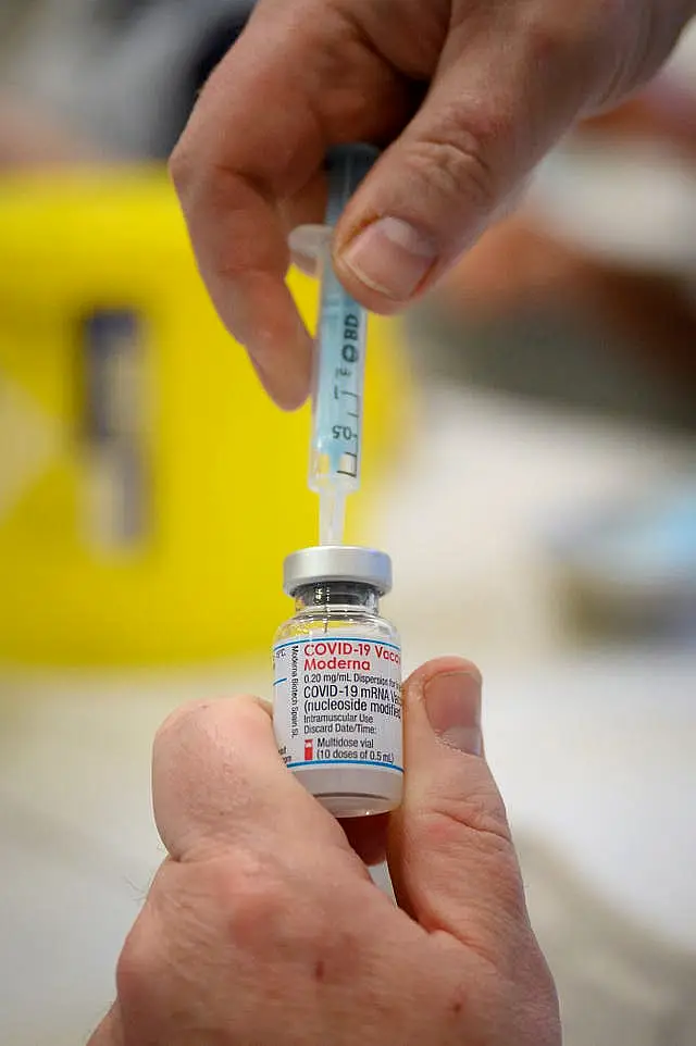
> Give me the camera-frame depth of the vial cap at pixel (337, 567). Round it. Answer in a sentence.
The vial cap at pixel (337, 567) sits 0.29 meters from the camera.
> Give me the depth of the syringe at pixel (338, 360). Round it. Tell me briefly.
The syringe at pixel (338, 360) sits 0.35 meters from the camera.
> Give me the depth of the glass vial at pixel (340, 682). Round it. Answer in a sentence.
The glass vial at pixel (340, 682) sits 0.28 meters from the camera.
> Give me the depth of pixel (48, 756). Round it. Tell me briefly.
Pixel (48, 756) sits 0.43 meters from the camera.
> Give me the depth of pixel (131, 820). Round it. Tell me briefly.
Pixel (131, 820) sits 0.40 meters from the camera.
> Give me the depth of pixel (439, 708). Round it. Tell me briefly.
Pixel (439, 708) sits 0.29 meters from the camera.
